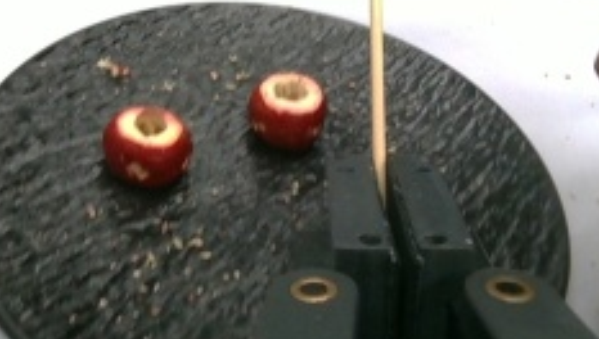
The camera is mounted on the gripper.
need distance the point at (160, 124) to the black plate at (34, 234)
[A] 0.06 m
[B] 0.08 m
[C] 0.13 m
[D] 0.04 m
[A]
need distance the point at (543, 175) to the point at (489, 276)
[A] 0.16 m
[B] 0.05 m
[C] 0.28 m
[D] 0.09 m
[A]
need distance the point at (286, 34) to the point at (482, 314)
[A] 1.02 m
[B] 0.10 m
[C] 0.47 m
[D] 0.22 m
[D]
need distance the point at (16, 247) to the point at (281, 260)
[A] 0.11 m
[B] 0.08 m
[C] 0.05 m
[B]
